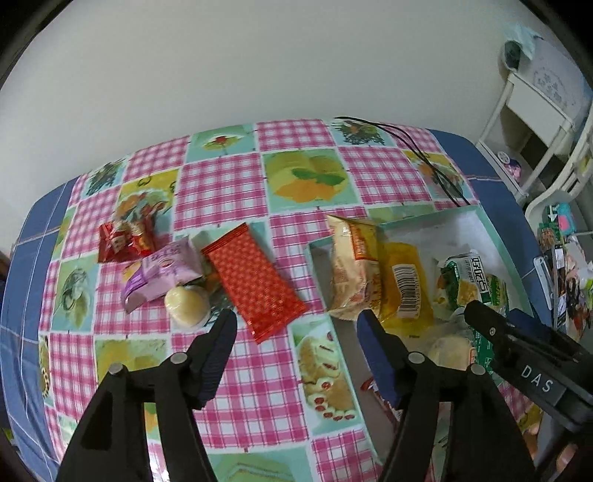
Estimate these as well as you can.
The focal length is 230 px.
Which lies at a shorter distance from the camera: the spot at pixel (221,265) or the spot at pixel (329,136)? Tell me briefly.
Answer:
The spot at pixel (221,265) sits closer.
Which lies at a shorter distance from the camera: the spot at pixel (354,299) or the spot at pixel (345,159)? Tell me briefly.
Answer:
The spot at pixel (354,299) sits closer.
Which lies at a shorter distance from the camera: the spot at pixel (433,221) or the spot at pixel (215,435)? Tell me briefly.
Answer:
The spot at pixel (215,435) sits closer.
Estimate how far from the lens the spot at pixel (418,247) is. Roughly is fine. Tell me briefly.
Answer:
Depth: 255 millimeters.
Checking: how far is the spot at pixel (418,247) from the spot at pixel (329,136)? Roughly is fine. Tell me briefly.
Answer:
Somewhere around 232 millimeters.
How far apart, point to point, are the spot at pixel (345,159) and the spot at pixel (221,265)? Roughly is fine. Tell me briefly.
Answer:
Somewhere around 235 millimeters.
